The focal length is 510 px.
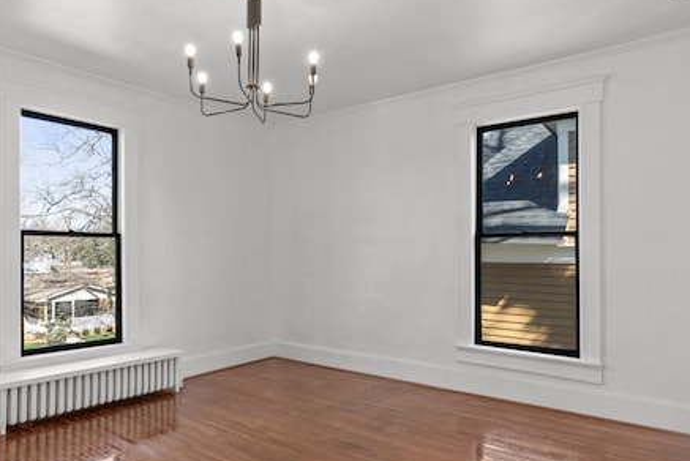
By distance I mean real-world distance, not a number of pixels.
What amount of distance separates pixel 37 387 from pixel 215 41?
3.09m

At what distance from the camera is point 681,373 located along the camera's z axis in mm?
4001

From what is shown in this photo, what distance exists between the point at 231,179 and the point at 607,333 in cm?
426

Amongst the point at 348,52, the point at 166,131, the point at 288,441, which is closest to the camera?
the point at 288,441

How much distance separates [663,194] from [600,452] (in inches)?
80.2

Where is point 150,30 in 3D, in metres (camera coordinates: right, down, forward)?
(-1.47, -1.49, 3.84)

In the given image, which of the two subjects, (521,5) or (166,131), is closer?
(521,5)

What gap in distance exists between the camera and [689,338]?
3991 millimetres

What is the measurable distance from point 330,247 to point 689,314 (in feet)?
11.6

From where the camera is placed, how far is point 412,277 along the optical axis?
215 inches

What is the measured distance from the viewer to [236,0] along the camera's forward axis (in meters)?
3.43

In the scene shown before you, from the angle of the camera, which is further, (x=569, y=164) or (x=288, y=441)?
(x=569, y=164)

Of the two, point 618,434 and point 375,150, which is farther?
point 375,150

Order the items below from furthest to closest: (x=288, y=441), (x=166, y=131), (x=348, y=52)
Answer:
(x=166, y=131) → (x=348, y=52) → (x=288, y=441)

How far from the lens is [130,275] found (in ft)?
16.2

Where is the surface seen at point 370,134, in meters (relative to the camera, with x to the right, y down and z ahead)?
(0.27, -1.07, 5.88)

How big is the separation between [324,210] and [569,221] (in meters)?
2.73

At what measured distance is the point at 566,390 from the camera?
447 centimetres

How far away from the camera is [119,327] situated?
4880 mm

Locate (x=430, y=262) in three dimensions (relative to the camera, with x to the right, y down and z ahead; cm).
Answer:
(88, 35, 536)

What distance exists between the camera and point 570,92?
15.1 feet

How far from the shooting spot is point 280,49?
4.24 m

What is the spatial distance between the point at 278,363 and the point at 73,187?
3.07 metres
